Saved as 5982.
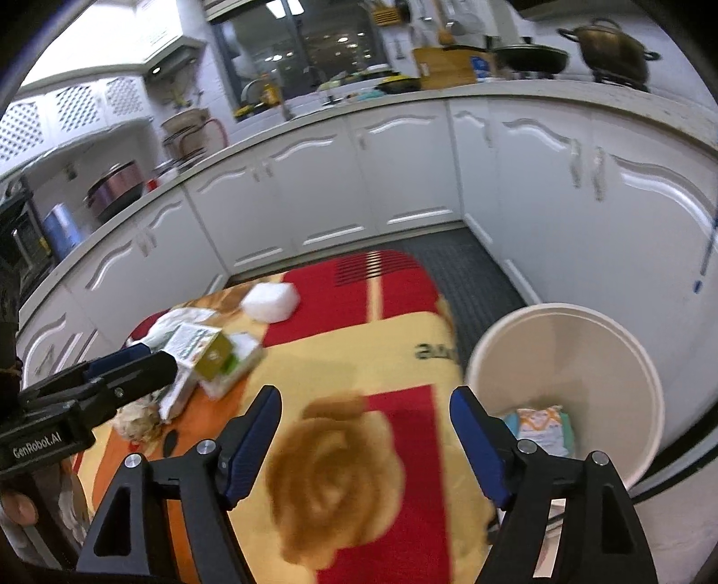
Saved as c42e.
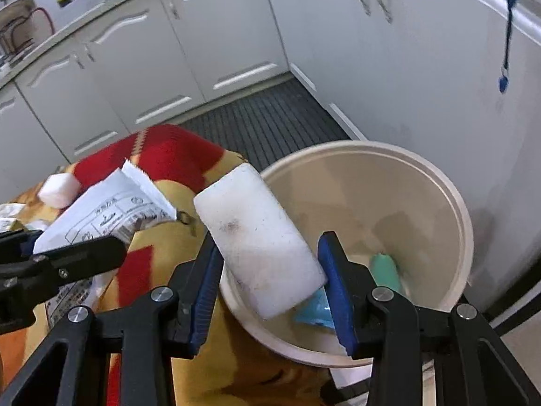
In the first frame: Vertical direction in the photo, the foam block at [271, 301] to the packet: down.
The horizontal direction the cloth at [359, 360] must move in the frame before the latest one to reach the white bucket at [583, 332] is right.
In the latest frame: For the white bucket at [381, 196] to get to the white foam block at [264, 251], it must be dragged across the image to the left.
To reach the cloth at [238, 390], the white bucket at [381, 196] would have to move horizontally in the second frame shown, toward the left.
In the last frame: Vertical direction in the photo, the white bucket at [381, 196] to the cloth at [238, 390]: down.
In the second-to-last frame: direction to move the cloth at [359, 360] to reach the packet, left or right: right
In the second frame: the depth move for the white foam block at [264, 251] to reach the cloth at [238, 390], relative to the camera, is farther
